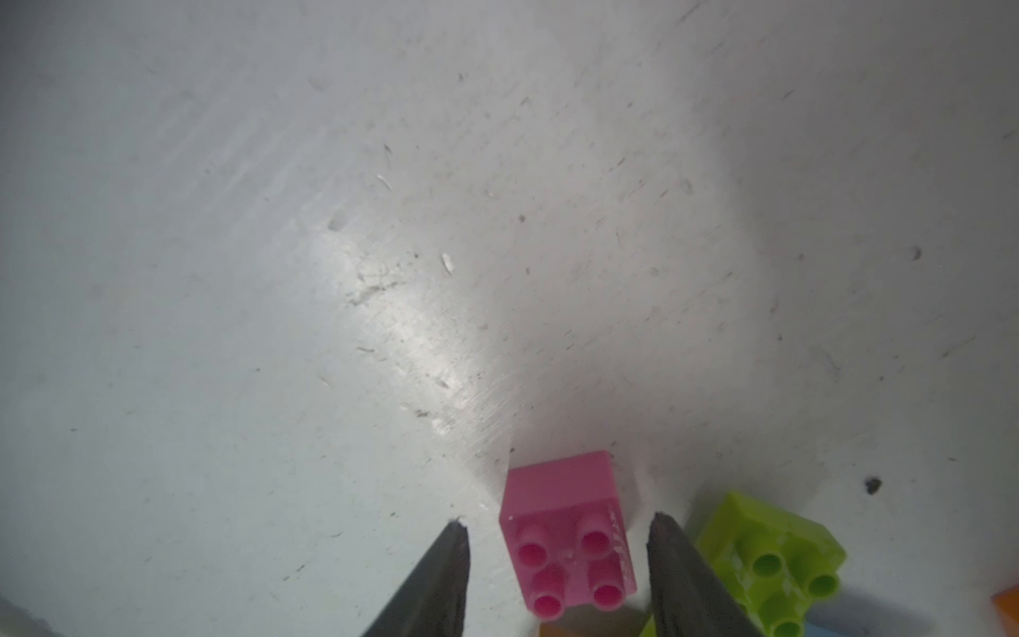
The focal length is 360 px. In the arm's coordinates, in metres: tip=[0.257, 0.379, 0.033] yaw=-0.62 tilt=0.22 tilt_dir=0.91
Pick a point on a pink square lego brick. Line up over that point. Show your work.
Pink square lego brick: pixel (568, 541)
Spot straight below the gripper: (538, 532)
Offset right in the image ≈ 0.008 m
Offset up in the image ≈ -0.002 m
Image right, in the arm's axes = (cos(yaw), sin(yaw)) = (cos(-0.62), sin(-0.62)) = (0.814, -0.581)
Image up, in the arm's axes = (-sin(yaw), cos(yaw)) = (0.581, 0.814)
Move = offset right × image right + offset up × image up = 0.008 × (0.814, -0.581) + (-0.002) × (0.581, 0.814) = (0.005, -0.006) m
Goal = tip + move = (0.257, 0.379) + (0.005, -0.006) = (0.262, 0.373) m
Length of the move = √(0.005² + (-0.006)²) = 0.008 m
Lined up to begin with (within 0.02 m)? 0.008 < 0.02, so yes
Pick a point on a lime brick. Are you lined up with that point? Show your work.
Lime brick: pixel (773, 556)
Spot straight below the gripper: (538, 532)
Offset right in the image ≈ 0.062 m
Offset up in the image ≈ -0.006 m
Image right, in the arm's axes = (cos(yaw), sin(yaw)) = (cos(-0.62), sin(-0.62)) = (0.814, -0.581)
Image up, in the arm's axes = (-sin(yaw), cos(yaw)) = (0.581, 0.814)
Move = offset right × image right + offset up × image up = 0.062 × (0.814, -0.581) + (-0.006) × (0.581, 0.814) = (0.047, -0.041) m
Goal = tip + move = (0.257, 0.379) + (0.047, -0.041) = (0.304, 0.338) m
Length of the move = √(0.047² + (-0.041)²) = 0.062 m
Lined up (within 0.02 m)? 0.062 ≥ 0.02, so no
